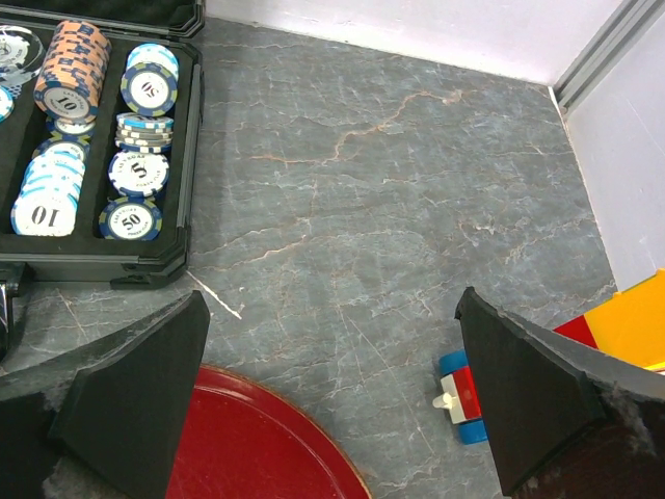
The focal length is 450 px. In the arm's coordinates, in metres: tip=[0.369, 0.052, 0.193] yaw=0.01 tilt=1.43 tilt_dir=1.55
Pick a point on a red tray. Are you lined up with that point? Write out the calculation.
Red tray: pixel (256, 451)
Where the gripper would land if lowered vertically: (278, 404)
Gap right in the picture ~ -0.011 m
Gap up in the picture ~ -0.027 m
Picture right, in the arm's axes = (cos(yaw), sin(yaw)) = (cos(0.01), sin(0.01)) = (1.000, 0.010)
Picture up, in the arm's axes = (-sin(yaw), cos(yaw)) = (-0.010, 1.000)
Move = gap right * picture right + gap up * picture up = -0.011 * (1.000, 0.010) + (-0.027) * (-0.010, 1.000) = (-0.011, -0.027) m
Goal = tip + move = (0.369, 0.052) + (-0.011, -0.027) = (0.358, 0.025) m
Length of the move = sqrt((-0.011)**2 + (-0.027)**2) = 0.029 m
Lined up (within 0.02 m)? 0.029 >= 0.02, so no
